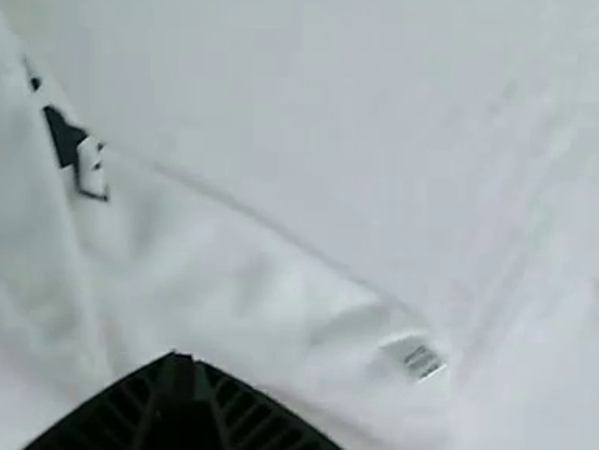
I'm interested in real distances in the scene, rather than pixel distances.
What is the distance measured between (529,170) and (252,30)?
0.099 meters

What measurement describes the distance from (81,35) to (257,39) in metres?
0.059

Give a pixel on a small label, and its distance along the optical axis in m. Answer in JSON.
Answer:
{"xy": [416, 358], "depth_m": 0.232}

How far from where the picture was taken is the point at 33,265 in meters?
0.234

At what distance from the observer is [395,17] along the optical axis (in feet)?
0.760

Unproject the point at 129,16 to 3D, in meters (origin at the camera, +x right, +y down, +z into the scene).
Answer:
(-0.056, -0.068, 0.233)

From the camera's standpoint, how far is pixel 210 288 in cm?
23.9

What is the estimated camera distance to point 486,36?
0.760 feet

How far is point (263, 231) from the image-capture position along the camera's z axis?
239 mm

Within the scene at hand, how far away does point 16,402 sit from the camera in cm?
24.9

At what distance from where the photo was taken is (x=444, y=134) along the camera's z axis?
0.771ft

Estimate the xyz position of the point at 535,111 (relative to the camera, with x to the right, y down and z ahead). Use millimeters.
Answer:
(74, -35, 234)

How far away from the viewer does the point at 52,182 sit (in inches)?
8.87

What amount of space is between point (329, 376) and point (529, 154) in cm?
9.5

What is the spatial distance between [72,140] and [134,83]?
2.9 centimetres
